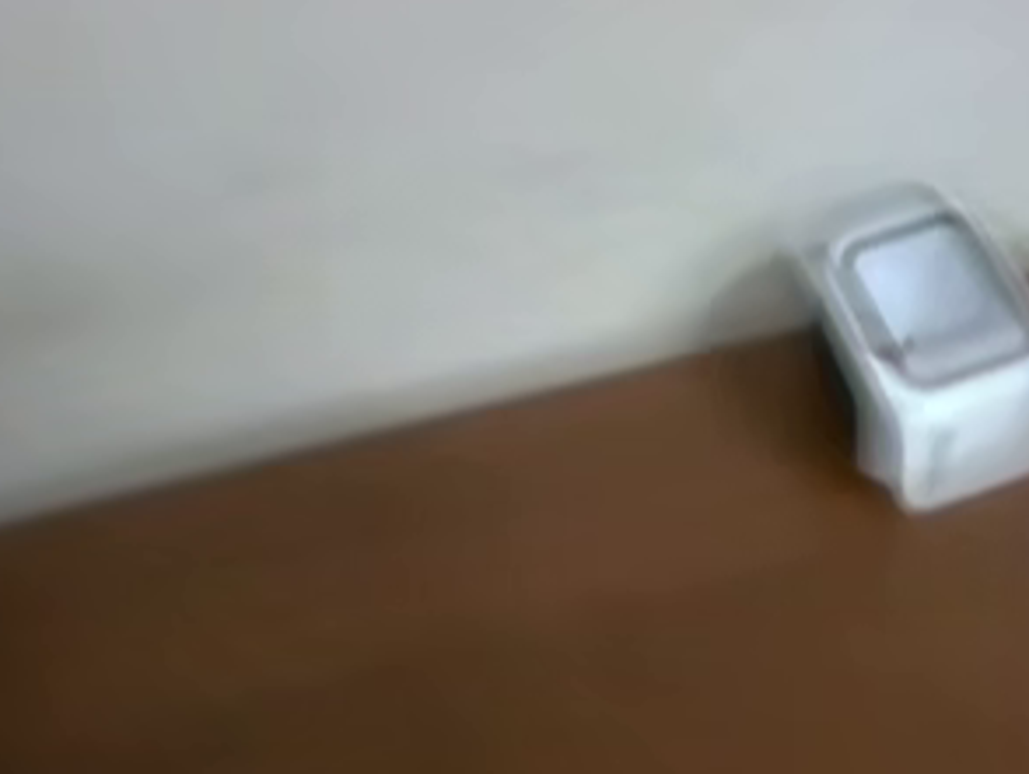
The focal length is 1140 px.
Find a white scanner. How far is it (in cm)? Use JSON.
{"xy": [950, 348], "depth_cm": 52.8}
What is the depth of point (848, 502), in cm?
56.6
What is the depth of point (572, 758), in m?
0.506
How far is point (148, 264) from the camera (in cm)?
54.5
